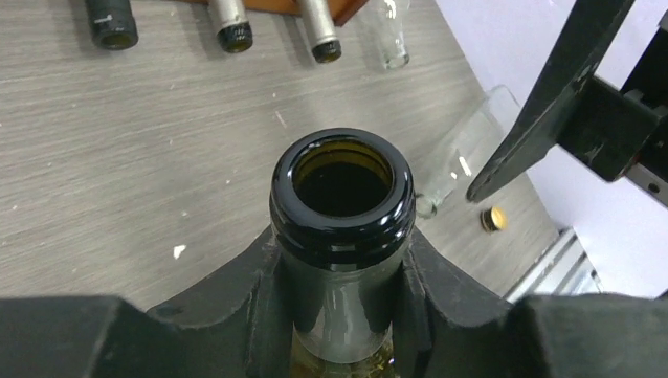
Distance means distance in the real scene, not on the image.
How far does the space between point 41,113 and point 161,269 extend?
0.413 ft

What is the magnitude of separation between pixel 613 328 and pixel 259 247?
0.305ft

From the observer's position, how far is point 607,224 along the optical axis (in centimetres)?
63.9

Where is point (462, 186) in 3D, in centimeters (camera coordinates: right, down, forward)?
(13.4, -0.2, 46.9)

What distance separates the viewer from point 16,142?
278 millimetres

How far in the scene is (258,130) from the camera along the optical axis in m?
0.390

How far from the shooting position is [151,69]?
0.350 meters

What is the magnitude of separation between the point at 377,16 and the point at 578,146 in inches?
12.90

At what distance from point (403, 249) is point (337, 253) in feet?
0.057

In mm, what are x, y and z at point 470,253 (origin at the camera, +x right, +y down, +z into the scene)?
(154, 73, 507)

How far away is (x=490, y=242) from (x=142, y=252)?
39.3 cm

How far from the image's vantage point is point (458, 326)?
0.197 ft

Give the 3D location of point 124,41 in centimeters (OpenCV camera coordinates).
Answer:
(-14.4, -10.2, 31.2)

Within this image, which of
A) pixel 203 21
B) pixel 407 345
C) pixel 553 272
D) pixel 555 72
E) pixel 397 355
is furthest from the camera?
pixel 553 272

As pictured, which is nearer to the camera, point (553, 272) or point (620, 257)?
point (553, 272)

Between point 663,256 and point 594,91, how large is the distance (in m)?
0.505

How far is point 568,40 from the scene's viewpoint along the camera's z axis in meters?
0.214

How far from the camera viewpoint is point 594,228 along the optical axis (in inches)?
25.73

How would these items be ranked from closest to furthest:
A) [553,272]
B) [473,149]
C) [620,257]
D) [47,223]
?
[47,223] → [473,149] → [553,272] → [620,257]

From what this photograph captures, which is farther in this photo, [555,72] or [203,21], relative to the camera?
[203,21]

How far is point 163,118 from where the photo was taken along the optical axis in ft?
1.122

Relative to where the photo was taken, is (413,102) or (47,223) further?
(413,102)

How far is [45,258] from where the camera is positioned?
0.267 metres
